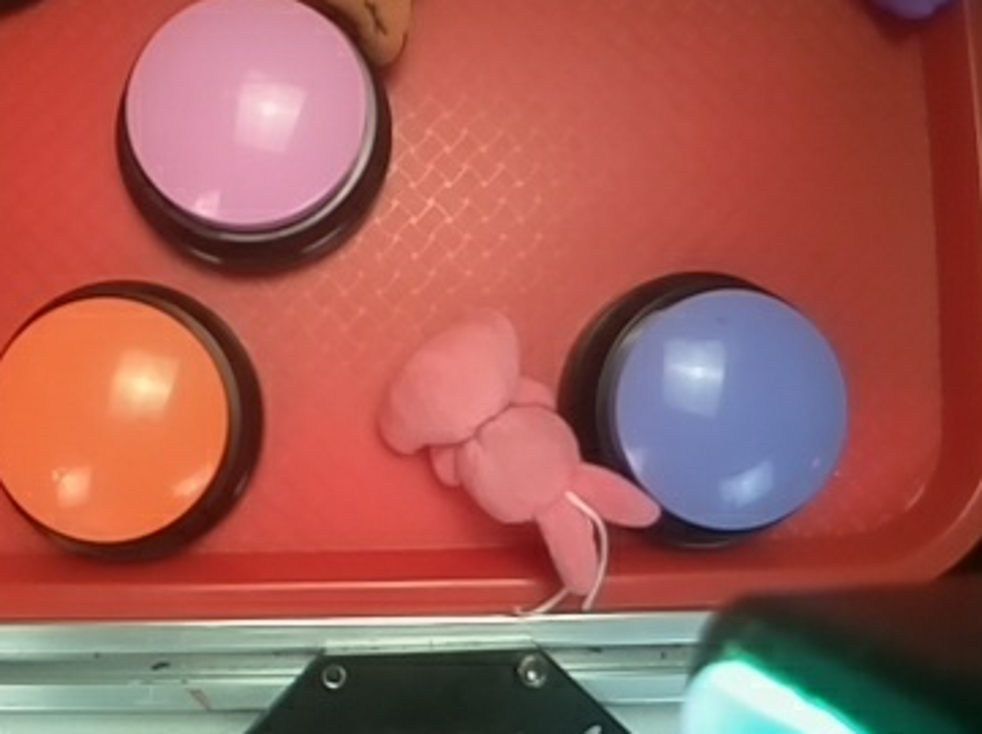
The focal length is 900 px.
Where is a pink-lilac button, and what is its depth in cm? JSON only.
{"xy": [251, 112], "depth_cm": 26.2}
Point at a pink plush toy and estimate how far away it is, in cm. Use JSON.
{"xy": [501, 441], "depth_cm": 26.8}
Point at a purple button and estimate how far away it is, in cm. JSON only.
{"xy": [719, 409], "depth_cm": 26.0}
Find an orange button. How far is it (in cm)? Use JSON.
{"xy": [112, 420], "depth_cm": 25.3}
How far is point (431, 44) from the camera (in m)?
0.299
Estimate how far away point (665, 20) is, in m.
0.301
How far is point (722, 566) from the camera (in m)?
0.280
